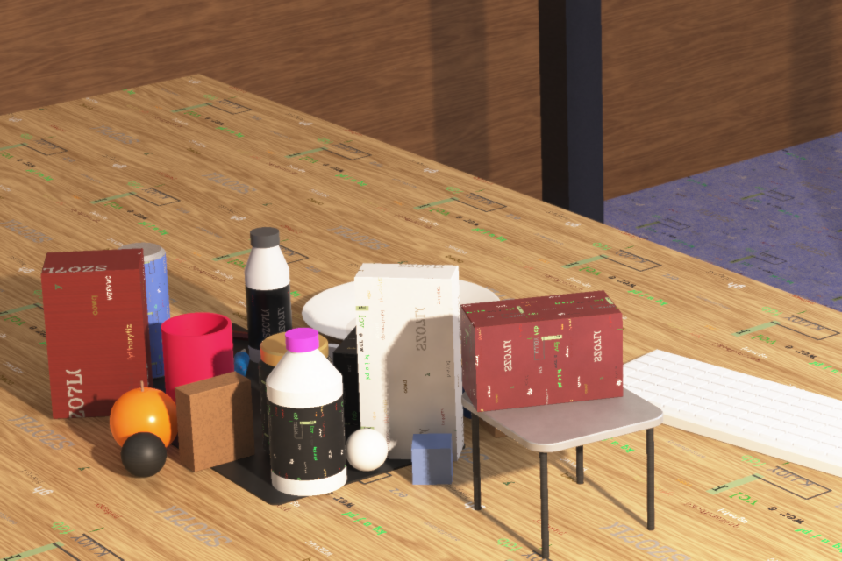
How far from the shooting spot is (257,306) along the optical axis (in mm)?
2793

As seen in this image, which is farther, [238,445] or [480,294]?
[480,294]

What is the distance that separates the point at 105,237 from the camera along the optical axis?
3.226 metres

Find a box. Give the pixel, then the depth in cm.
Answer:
(410, 353), 252.7 cm

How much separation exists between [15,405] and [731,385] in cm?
71.2

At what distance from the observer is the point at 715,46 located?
20.375 ft

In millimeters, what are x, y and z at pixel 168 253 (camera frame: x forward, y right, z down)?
(3163, -292, -31)

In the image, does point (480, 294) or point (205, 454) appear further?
point (480, 294)

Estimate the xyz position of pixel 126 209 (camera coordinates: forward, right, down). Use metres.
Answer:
(3.325, -0.358, -0.086)

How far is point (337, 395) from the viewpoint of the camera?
248.1cm

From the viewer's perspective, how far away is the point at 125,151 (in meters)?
3.562

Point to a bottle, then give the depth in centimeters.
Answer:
(266,289), 278.4 centimeters

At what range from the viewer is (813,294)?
18.013 feet

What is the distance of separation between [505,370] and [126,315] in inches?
18.09

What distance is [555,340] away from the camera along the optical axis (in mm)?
2374

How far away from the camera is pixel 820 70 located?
6.450 metres

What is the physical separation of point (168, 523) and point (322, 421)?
16.6 cm

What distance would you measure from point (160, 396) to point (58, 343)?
0.468ft

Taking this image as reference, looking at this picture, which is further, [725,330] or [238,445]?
[725,330]
